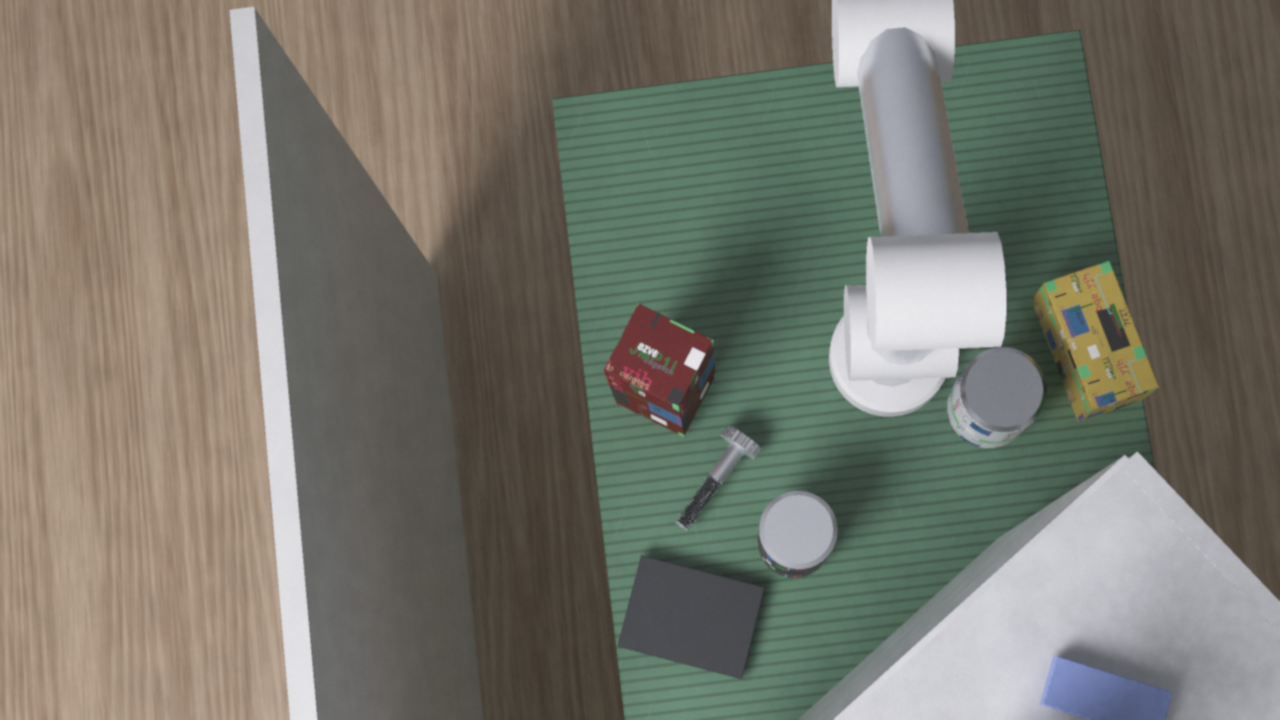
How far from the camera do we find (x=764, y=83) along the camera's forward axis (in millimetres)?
1828

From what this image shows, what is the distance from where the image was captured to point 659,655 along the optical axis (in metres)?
1.717

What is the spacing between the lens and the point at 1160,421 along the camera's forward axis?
7.981ft

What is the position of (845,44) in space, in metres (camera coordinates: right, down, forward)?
(0.159, -0.244, 1.495)

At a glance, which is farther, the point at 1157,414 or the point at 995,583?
the point at 1157,414

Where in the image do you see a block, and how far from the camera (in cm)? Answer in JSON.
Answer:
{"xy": [1101, 694], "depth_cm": 113.5}

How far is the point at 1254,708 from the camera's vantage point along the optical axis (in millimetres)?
1145

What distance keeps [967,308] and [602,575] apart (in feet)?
3.849

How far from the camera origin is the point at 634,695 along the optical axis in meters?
1.732

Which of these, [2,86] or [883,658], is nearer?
[883,658]

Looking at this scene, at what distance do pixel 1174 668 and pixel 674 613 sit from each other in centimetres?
64.2

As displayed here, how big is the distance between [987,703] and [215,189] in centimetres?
164.8

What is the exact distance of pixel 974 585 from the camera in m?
1.243

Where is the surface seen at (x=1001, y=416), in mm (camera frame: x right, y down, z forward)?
(309, 48, 1651)

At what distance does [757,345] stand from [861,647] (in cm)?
29.0

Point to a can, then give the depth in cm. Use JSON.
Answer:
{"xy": [996, 397], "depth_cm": 165.4}

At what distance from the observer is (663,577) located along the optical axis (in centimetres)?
173.0

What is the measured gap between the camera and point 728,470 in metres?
1.740
